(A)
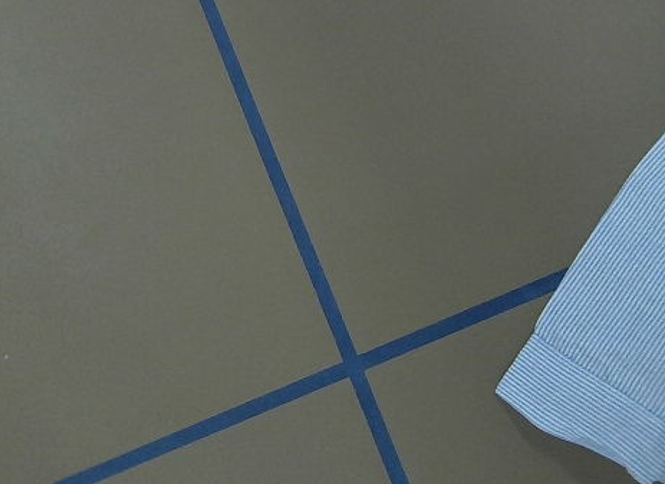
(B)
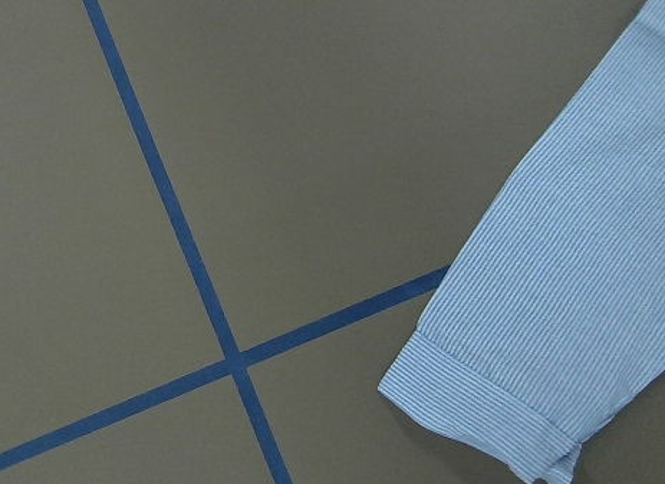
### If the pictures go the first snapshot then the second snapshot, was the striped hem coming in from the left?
no

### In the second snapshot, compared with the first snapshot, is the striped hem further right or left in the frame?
left

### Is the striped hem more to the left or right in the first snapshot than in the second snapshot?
right

